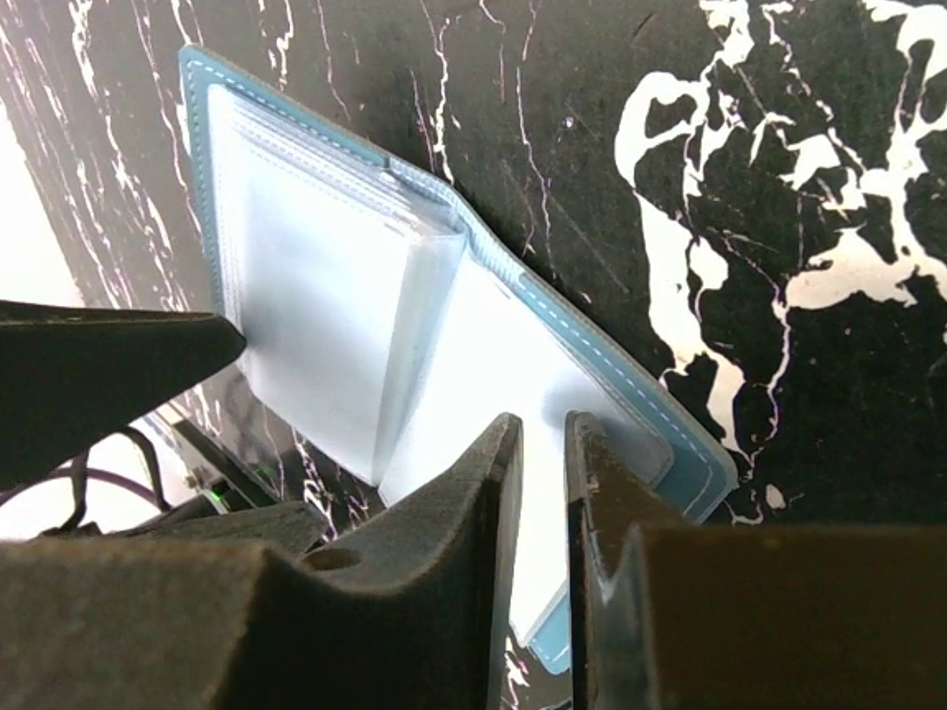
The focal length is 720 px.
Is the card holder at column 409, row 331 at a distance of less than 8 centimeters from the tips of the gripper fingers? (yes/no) Yes.
